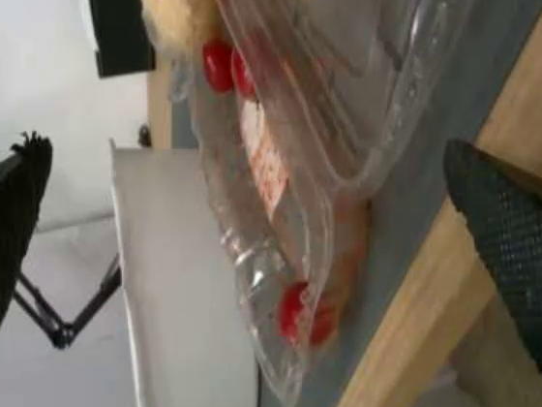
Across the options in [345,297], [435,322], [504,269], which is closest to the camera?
[504,269]

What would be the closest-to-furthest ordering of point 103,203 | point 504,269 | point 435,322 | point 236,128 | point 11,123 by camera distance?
point 504,269
point 435,322
point 236,128
point 11,123
point 103,203

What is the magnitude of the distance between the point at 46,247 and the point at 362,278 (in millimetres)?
1020

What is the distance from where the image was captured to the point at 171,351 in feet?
1.032

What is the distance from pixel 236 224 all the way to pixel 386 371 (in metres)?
0.101

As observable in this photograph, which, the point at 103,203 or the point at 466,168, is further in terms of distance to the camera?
the point at 103,203

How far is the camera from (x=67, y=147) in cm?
95.3

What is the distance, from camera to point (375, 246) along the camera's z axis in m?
0.199

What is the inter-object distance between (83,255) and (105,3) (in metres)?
0.613

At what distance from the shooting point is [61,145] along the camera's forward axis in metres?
0.942

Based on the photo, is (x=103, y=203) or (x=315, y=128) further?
(x=103, y=203)

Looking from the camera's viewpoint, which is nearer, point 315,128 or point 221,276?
point 315,128

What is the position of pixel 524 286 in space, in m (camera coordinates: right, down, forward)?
(0.049, 0.012, 0.100)

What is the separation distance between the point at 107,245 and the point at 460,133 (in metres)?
1.092

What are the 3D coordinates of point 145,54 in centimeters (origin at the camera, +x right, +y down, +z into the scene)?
(-20.0, -17.9, 72.3)

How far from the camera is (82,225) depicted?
3.562 ft

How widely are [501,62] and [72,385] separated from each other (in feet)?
4.245

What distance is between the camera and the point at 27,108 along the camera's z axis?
0.855 m

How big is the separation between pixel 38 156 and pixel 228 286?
23.6 cm

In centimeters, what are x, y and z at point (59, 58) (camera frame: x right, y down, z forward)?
(-39.1, -20.1, 81.8)

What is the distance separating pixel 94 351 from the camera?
1268 mm

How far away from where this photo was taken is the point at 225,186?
285mm

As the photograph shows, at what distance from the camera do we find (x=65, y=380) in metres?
1.215
